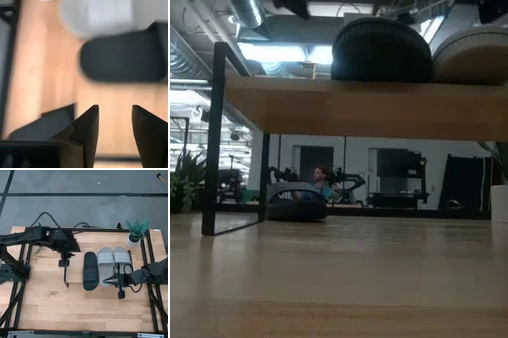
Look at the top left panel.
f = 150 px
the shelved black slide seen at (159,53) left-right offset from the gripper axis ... Right by 77 mm
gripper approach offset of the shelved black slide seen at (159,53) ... 136 mm
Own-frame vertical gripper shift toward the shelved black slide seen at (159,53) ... Up
